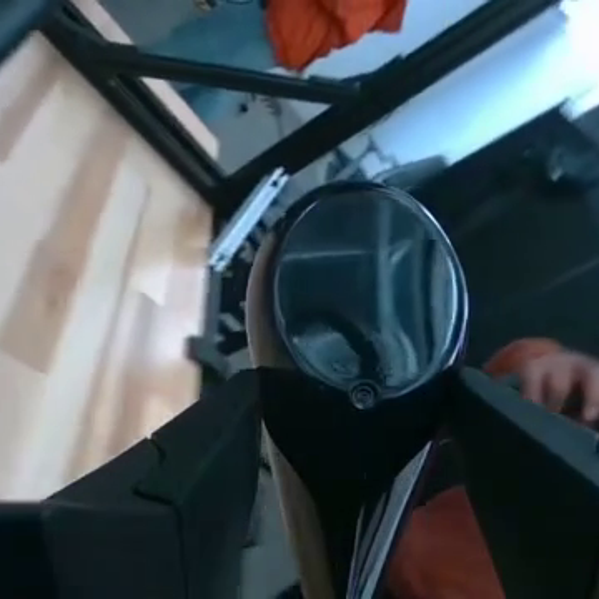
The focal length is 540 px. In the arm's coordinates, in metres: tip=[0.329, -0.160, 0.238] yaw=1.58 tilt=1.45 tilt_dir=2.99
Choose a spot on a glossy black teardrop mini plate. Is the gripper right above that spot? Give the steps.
Glossy black teardrop mini plate: pixel (365, 300)
Spot straight below the gripper: (359, 398)
Error right in the picture ≈ -0.015 m
Error up in the picture ≈ 0.008 m
Picture right, in the arm's axes = (cos(yaw), sin(yaw)) = (cos(1.58), sin(1.58)) = (-0.009, 1.000)
Picture up, in the arm's axes = (-sin(yaw), cos(yaw)) = (-1.000, -0.009)
Move = error right * picture right + error up * picture up = -0.015 * (-0.009, 1.000) + 0.008 * (-1.000, -0.009) = (-0.008, -0.015) m
Goal = tip + move = (0.329, -0.160) + (-0.008, -0.015) = (0.321, -0.175) m
Length of the move = sqrt((-0.008)^2 + (-0.015)^2) = 0.017 m
Lined up (within 0.02 m)? 0.017 < 0.02, so yes
